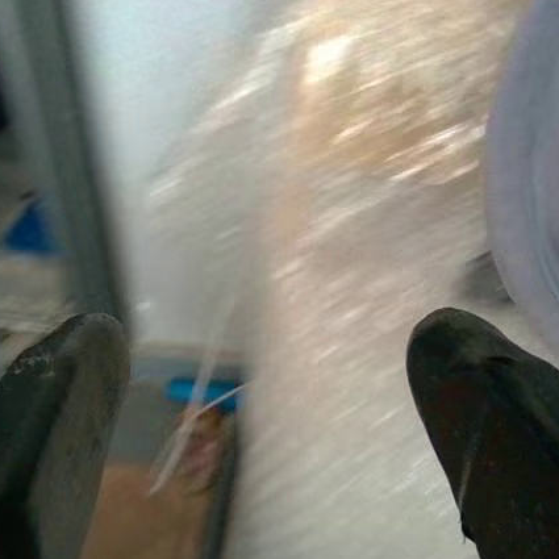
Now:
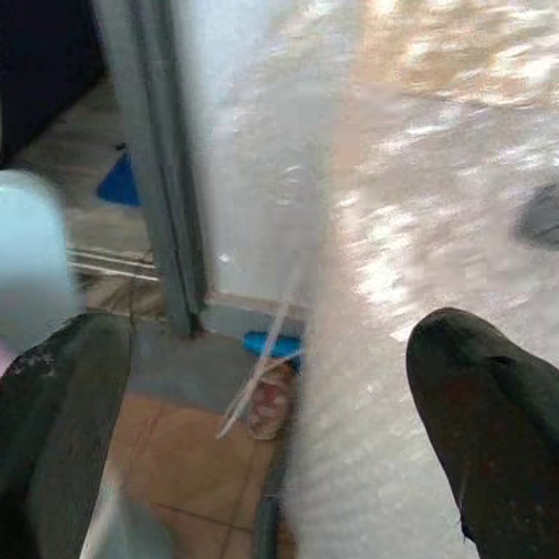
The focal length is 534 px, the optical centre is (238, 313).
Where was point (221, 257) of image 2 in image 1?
[142, 304]
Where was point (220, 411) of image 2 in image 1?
[149, 464]
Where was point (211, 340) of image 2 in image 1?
[133, 390]
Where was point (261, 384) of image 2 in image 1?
[191, 432]
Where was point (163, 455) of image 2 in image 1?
[91, 519]
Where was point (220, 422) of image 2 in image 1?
[149, 477]
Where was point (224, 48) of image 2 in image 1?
[132, 97]
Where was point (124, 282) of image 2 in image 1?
[36, 336]
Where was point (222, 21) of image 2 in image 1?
[129, 72]
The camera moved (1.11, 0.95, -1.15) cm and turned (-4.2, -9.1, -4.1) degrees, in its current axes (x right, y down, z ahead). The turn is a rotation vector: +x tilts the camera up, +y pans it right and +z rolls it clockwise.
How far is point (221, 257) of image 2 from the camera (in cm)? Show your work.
Same point in image 1: (142, 304)
Lens distortion: small
Without the rotation = (142, 304) rotated by (4.2, 9.1, 4.1) degrees = (230, 261)
Disparity in x = 230 − 221 = 9 px, too small to triangulate
Depth ≈ 91.2 cm
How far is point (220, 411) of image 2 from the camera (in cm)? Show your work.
Same point in image 1: (149, 464)
Lens distortion: small
Without the rotation = (149, 464) rotated by (4.2, 9.1, 4.1) degrees = (227, 417)
Disparity in x = 227 − 220 = 7 px, too small to triangulate
Depth ≈ 91.6 cm
